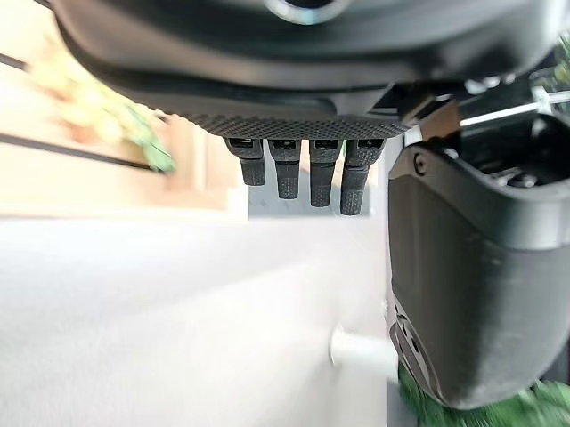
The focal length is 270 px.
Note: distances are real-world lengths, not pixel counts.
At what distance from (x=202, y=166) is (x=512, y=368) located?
1.028ft

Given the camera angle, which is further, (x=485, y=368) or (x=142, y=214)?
(x=142, y=214)

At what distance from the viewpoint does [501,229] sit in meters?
0.044

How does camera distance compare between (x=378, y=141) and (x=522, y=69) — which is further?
(x=378, y=141)

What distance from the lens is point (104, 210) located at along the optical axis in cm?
22.1

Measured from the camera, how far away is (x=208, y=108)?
0.060m

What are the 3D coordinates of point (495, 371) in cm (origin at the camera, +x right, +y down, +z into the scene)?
(4.2, 3.2, 5.8)

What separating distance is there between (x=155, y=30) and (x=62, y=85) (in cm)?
34.6

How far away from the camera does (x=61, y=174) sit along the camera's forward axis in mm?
276

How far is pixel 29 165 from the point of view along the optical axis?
25.4cm

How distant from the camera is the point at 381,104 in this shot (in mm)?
62

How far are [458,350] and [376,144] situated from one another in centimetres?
7.9

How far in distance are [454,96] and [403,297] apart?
0.182ft

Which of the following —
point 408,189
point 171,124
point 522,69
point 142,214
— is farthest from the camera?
point 171,124

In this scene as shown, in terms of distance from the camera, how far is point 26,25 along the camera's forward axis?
25.1 centimetres

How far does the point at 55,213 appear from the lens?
7.57 inches

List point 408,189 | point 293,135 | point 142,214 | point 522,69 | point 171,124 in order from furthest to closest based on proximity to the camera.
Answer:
point 171,124, point 142,214, point 293,135, point 408,189, point 522,69

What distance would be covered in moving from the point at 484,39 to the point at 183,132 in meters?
0.341

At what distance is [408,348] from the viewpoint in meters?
0.089

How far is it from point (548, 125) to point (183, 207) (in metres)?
0.328

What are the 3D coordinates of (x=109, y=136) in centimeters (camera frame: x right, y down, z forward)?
(-22.4, -10.0, 31.8)

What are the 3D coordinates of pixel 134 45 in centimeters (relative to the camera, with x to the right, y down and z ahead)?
(-2.7, -2.9, 4.5)

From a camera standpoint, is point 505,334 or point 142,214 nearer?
point 505,334
